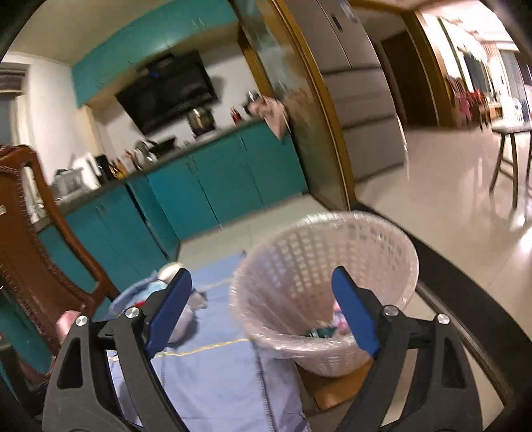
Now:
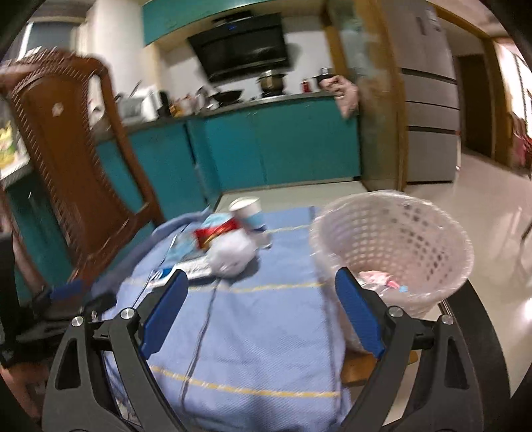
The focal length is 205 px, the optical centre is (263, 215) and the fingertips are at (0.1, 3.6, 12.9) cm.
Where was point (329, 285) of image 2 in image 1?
[256, 339]
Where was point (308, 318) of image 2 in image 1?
[242, 374]
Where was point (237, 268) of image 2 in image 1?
[178, 333]
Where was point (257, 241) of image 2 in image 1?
[192, 302]
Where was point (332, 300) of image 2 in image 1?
[266, 350]
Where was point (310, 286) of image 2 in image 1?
[241, 341]
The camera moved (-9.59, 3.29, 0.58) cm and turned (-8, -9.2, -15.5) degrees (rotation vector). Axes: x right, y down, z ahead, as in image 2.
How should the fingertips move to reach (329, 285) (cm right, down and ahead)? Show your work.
Same point in image 1: (256, 339)
Lens distortion: too large to triangulate
Estimated depth ≈ 24.9 cm
Right of the camera ≈ 8.6 cm
Down from the camera ≈ 9.2 cm
From the fingertips = (right, down, depth) - fingertips = (8.6, 9.2, 24.9) - (0.1, 3.6, 12.9) = (8.5, 5.6, 12.0) cm
Between the fingers? no
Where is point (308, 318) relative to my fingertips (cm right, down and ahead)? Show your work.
Same point in image 1: (242, 374)
Lens distortion: too large to triangulate
Estimated depth ≈ 22.4 cm
Right of the camera ≈ 5.6 cm
Down from the camera ≈ 12.6 cm
From the fingertips = (right, down, depth) - fingertips = (5.6, 12.6, 22.4) - (0.1, 3.6, 12.9) = (5.5, 9.0, 9.5) cm
Between the fingers? no
